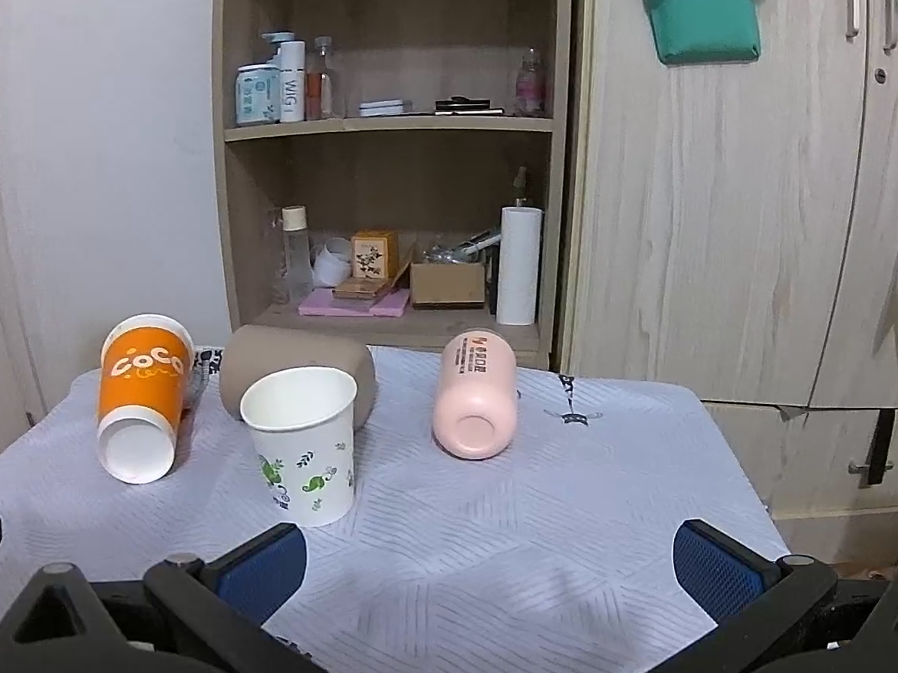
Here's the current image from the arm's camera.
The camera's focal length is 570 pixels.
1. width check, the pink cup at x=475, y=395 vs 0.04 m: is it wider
Yes.
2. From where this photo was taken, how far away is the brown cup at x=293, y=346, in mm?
393 mm.
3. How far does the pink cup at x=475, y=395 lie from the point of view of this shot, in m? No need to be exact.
0.38 m.
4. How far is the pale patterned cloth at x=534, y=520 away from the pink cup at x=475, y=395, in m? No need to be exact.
0.09 m.
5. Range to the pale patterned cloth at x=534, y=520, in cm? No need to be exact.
35 cm.
